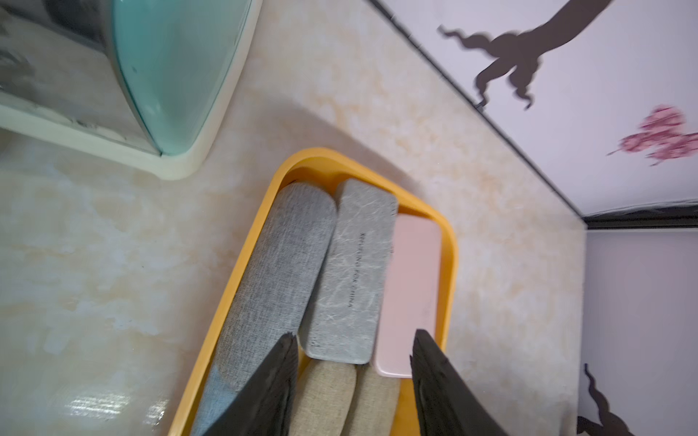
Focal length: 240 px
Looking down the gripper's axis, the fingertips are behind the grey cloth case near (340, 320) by 9.3 cm.
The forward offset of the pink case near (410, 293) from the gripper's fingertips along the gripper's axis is 13.7 cm.
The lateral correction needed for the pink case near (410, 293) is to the right.
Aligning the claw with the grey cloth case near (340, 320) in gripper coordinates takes 0.9 cm to the left and 9.5 cm down.
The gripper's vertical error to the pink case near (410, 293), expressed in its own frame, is 10.7 cm down.
